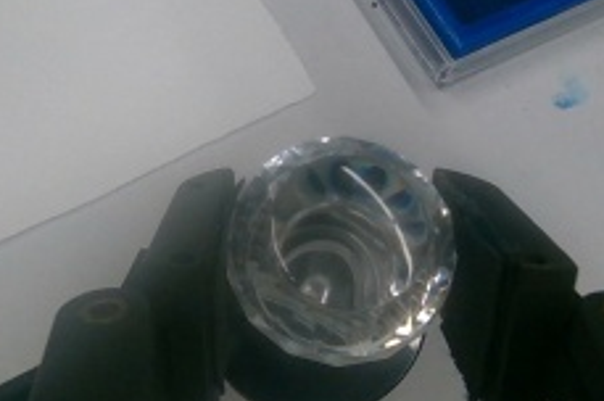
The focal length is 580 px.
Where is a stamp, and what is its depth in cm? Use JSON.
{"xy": [341, 249], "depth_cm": 8.7}
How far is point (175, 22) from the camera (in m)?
0.175
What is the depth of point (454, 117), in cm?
17.0
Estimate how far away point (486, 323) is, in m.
0.080
